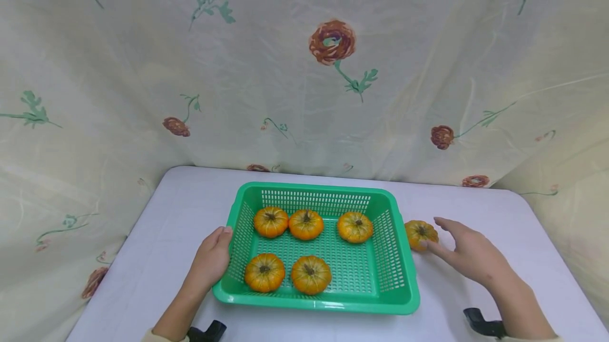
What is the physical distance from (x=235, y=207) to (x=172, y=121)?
0.855 feet

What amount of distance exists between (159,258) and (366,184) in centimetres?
55.5

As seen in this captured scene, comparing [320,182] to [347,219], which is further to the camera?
[320,182]

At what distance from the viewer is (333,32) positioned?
360 millimetres

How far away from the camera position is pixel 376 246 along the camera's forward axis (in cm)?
53.0

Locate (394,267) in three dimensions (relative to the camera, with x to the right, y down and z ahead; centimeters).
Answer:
(18.5, 20.5, 46.0)

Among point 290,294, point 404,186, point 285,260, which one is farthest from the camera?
point 404,186

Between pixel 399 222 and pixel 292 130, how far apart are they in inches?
12.42

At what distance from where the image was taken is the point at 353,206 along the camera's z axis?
0.60 metres

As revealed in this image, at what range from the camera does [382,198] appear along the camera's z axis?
0.55 m

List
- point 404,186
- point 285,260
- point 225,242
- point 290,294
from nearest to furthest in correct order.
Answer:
point 225,242, point 290,294, point 285,260, point 404,186

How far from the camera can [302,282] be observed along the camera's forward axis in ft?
1.50

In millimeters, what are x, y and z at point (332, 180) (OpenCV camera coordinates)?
(104, 34, 697)

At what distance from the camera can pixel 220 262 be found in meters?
0.40

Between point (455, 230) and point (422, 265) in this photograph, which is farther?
point (422, 265)

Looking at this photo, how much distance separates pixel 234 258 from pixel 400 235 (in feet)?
1.07

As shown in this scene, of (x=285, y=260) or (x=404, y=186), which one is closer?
(x=285, y=260)

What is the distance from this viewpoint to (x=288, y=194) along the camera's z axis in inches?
24.43

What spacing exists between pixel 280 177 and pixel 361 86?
35.5 cm

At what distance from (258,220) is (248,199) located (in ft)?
0.20

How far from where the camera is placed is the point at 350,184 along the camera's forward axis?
27.21 inches

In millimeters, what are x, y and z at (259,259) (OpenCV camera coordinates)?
(-75, 198, 486)

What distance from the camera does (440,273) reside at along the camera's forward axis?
516 millimetres
